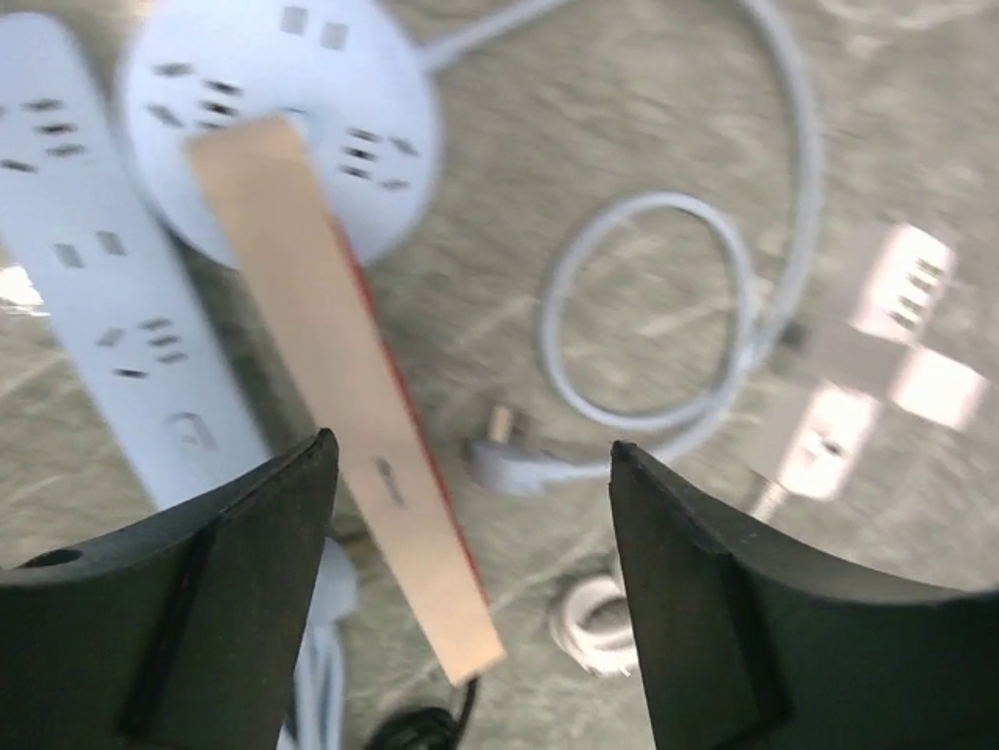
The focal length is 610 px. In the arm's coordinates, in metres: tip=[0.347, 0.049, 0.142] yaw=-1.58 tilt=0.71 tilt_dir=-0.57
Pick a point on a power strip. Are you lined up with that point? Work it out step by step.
Power strip: pixel (133, 328)
Spot straight below the gripper: (407, 384)
Offset right in the picture ~ -0.081 m
Offset up in the picture ~ 0.016 m
Picture right, in the arm's axes = (cos(yaw), sin(yaw)) = (cos(-1.58), sin(-1.58)) = (-0.009, -1.000)
Picture up, in the arm's axes = (-sin(yaw), cos(yaw)) = (1.000, -0.009)
Move = offset right * picture right + offset up * picture up = -0.081 * (-0.009, -1.000) + 0.016 * (1.000, -0.009) = (0.017, 0.081) m
Target = tip + move = (0.347, 0.049) + (0.017, 0.081) = (0.364, 0.130) m
Length of the move = sqrt(0.017**2 + 0.081**2) = 0.083 m
Lined up (within 0.02 m)? 0.083 >= 0.02, so no
